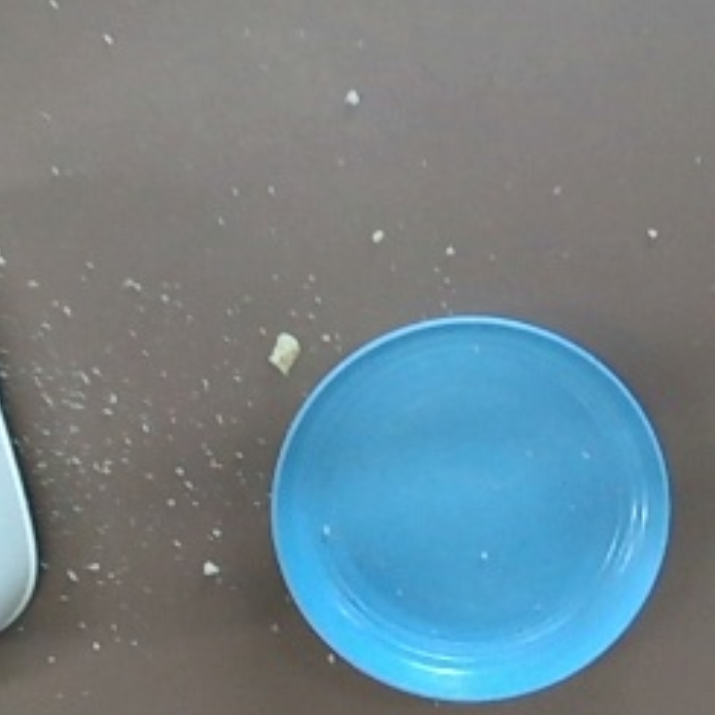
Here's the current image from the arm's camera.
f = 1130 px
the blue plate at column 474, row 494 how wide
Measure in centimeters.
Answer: 19.7 centimeters
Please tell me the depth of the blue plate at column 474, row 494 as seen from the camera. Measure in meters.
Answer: 0.577 meters
